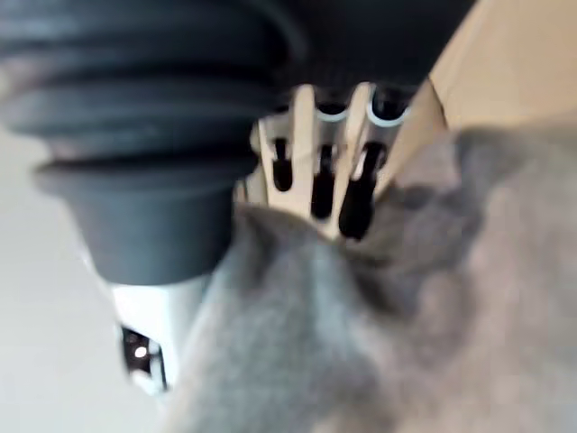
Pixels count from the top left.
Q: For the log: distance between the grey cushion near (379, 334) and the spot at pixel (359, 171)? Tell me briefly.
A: Close to 66 mm.
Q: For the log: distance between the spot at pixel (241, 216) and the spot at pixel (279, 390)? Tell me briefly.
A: Close to 47 mm.
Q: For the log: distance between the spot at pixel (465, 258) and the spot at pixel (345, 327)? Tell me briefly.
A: Close to 64 mm.
